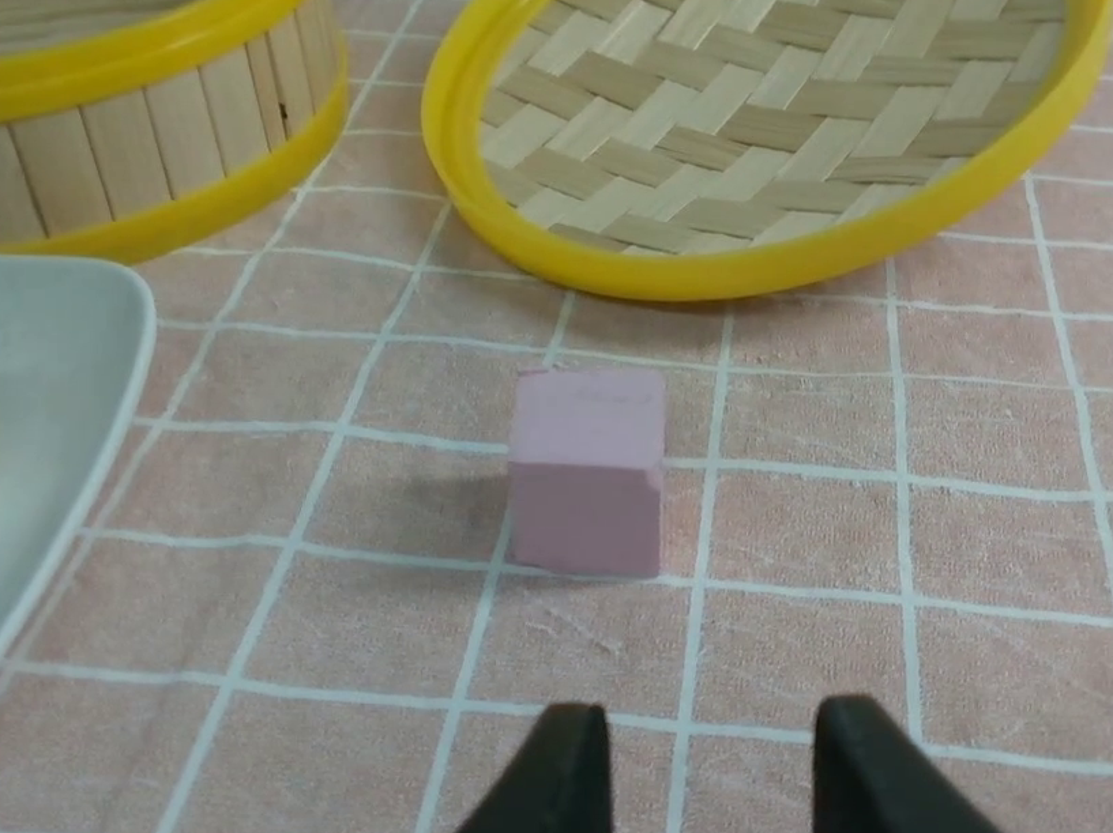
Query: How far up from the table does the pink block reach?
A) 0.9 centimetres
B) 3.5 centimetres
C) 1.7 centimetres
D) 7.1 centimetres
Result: B) 3.5 centimetres
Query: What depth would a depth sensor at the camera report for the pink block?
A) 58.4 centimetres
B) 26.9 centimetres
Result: B) 26.9 centimetres
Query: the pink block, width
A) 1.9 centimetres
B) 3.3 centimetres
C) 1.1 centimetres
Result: B) 3.3 centimetres
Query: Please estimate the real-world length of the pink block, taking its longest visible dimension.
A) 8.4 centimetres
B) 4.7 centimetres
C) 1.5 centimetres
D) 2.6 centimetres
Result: B) 4.7 centimetres
